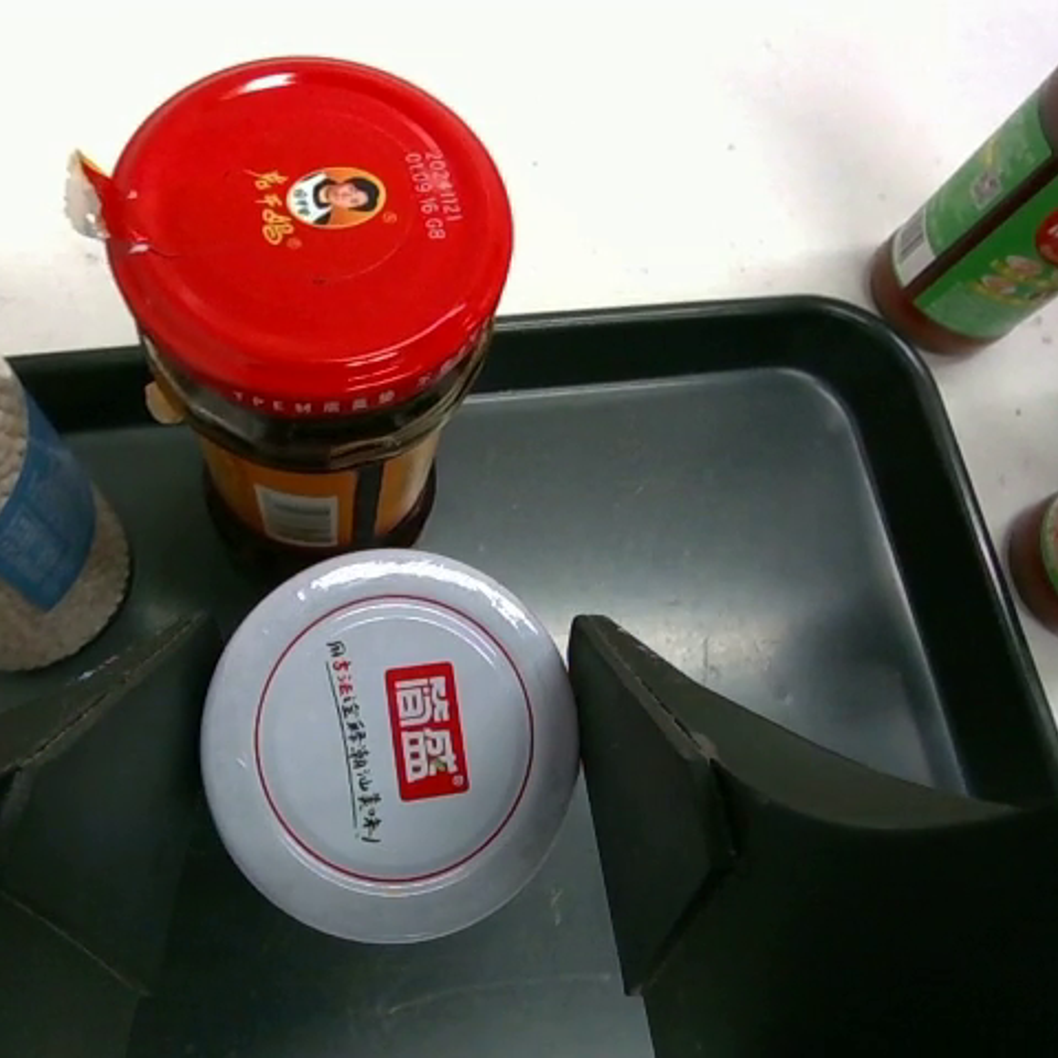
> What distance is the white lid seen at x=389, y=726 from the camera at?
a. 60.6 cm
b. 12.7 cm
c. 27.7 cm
b
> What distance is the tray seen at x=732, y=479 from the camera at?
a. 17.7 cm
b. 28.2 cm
b
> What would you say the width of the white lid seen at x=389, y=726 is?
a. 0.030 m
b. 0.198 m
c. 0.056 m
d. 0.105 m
c
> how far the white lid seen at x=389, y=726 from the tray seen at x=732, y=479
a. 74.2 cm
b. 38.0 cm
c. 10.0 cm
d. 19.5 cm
d
